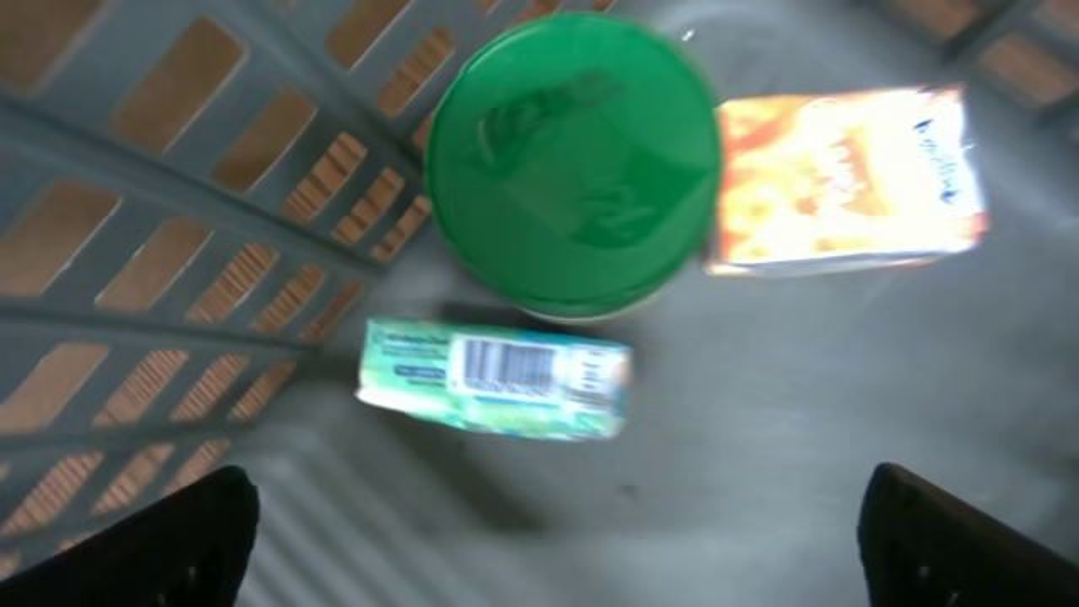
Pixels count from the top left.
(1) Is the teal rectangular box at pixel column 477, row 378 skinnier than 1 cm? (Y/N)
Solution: N
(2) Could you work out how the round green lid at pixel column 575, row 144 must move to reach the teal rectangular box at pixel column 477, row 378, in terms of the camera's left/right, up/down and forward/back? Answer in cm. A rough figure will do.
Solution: left by 3 cm, down by 6 cm and forward by 4 cm
